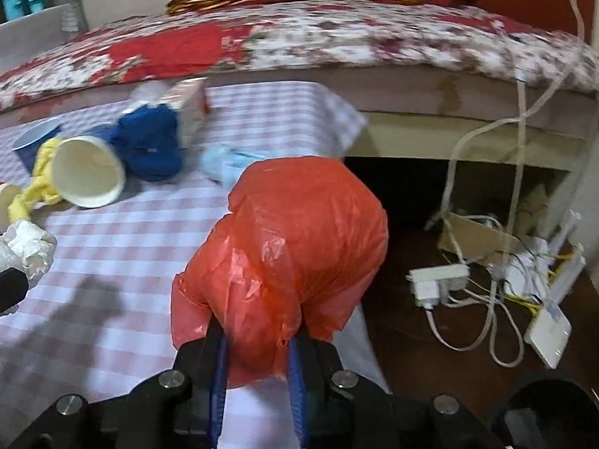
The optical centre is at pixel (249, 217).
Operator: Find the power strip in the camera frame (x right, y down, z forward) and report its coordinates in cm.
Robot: (39.9, 11.7, 62.6)
